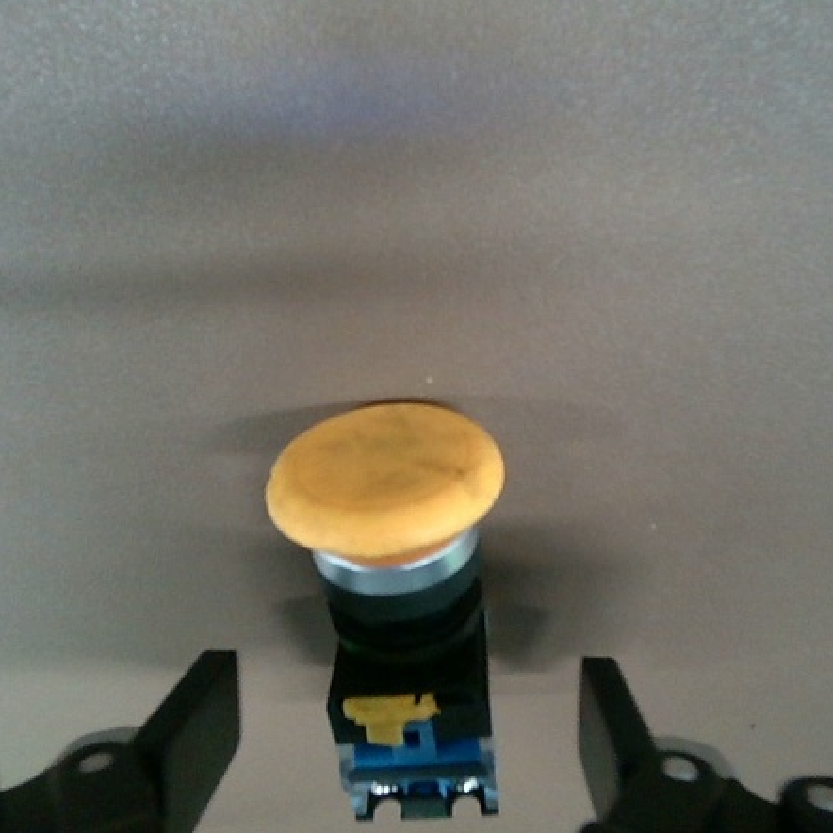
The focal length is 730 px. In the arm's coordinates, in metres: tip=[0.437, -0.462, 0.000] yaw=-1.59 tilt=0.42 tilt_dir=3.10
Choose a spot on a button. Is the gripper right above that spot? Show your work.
Button: at (387, 475)
Going straight down, the gripper lands at: (408, 710)
Error right in the picture ≈ 0.002 m
Error up in the picture ≈ 0.075 m
Picture right, in the arm's axes = (cos(yaw), sin(yaw)) = (cos(-1.59), sin(-1.59)) = (-0.019, -1.000)
Picture up, in the arm's axes = (-sin(yaw), cos(yaw)) = (1.000, -0.019)
Move = error right * picture right + error up * picture up = 0.002 * (-0.019, -1.000) + 0.075 * (1.000, -0.019) = (0.075, -0.003) m
New position = tip + move = (0.437, -0.462) + (0.075, -0.003) = (0.512, -0.465) m
Distance to move = sqrt(0.075^2 + (-0.003)^2) = 0.075 m
Lined up (within 0.02 m)? 0.075 >= 0.02, so no
